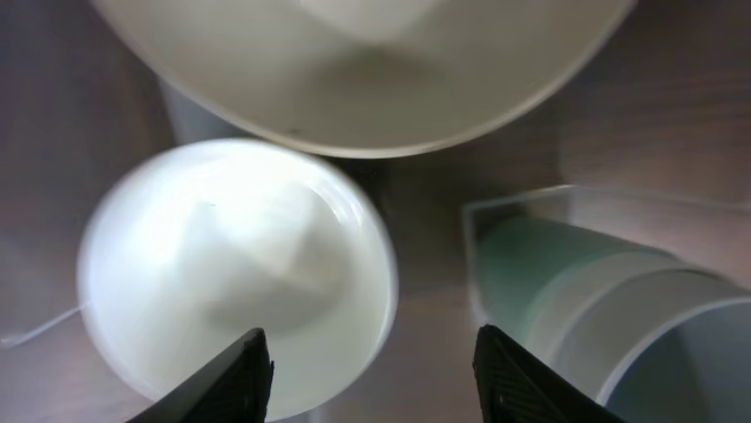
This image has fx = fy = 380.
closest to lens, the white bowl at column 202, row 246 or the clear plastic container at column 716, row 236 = the white bowl
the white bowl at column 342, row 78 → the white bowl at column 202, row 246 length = 0.10 metres
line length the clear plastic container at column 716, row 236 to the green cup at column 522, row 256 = 0.16 metres
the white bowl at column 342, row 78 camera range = 0.16 metres
